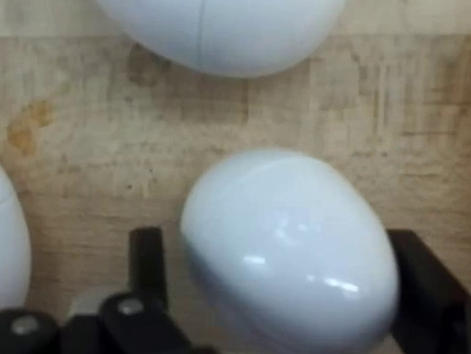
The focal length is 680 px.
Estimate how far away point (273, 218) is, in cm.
14.8
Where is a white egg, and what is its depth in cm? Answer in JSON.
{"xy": [292, 266], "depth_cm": 14.4}
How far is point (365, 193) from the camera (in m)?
0.187
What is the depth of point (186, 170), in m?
0.196
